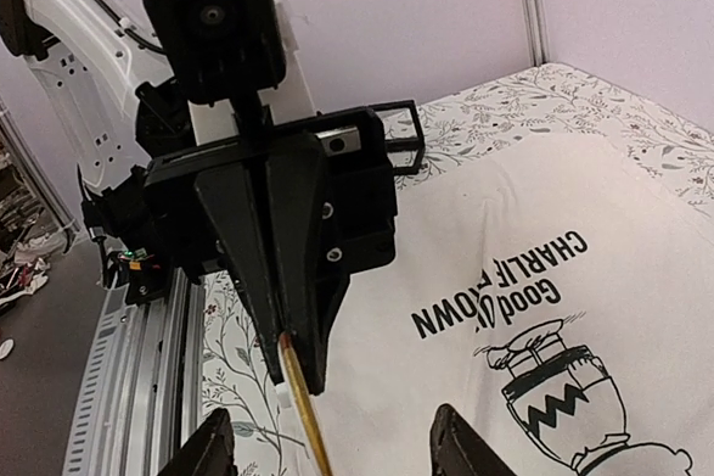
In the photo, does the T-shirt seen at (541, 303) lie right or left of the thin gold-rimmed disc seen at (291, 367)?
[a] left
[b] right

b

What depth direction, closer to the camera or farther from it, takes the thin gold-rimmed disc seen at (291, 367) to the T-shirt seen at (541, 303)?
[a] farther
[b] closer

a

